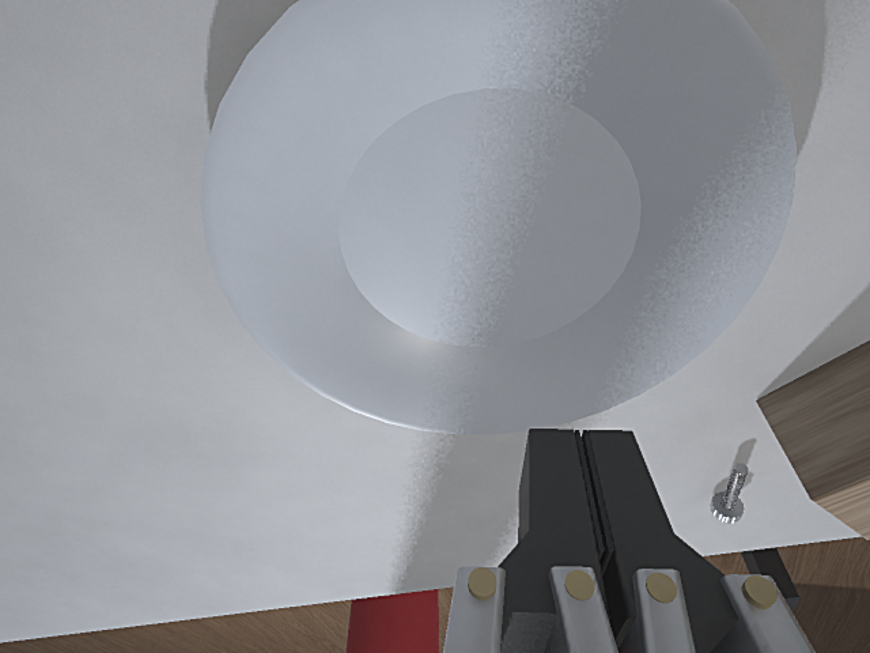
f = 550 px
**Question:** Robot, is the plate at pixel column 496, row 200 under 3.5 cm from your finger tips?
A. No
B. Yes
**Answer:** A

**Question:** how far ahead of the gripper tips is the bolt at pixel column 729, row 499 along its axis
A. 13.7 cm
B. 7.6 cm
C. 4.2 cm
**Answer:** B

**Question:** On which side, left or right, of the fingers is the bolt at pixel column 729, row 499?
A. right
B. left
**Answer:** A

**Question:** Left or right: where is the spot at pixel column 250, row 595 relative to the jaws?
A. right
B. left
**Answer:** B

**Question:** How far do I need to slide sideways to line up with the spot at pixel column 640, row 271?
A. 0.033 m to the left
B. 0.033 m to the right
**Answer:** B

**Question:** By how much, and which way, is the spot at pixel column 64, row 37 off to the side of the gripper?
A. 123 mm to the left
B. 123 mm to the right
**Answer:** A

